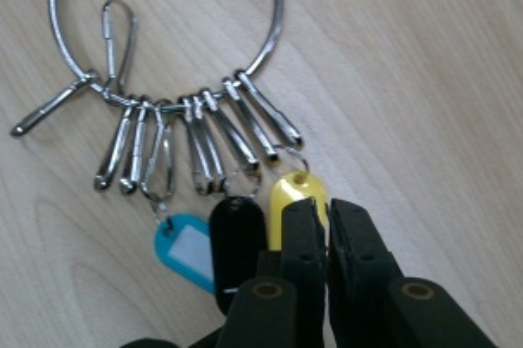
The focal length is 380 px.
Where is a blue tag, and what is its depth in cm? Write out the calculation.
Location: (183, 250)
Endpoints: (158, 257), (212, 252)
Size in pixels = sqrt((212 - 158)^2 + (257 - 252)^2) = 54 px
Actual size ≈ 2.0 cm
Depth = focal length * actual size / size in pixels = 380 * 2.0 / 54 = 14.1 cm
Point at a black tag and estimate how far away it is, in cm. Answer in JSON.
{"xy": [237, 240], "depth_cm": 14.1}
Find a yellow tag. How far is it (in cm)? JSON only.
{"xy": [296, 190], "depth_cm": 14.4}
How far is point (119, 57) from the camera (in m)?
0.145
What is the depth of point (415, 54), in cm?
15.1
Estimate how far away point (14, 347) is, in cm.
14.1
